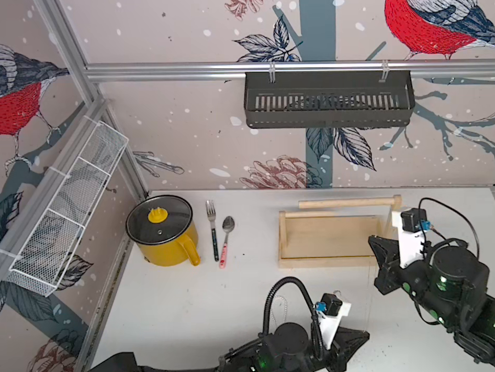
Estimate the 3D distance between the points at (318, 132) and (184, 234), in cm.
48.2
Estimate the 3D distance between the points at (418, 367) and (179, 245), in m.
0.646
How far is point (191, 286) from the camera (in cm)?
100.6
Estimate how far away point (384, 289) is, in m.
0.621
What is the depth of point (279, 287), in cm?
59.5
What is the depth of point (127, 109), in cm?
104.8
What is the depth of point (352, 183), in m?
1.265
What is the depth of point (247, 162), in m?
1.203
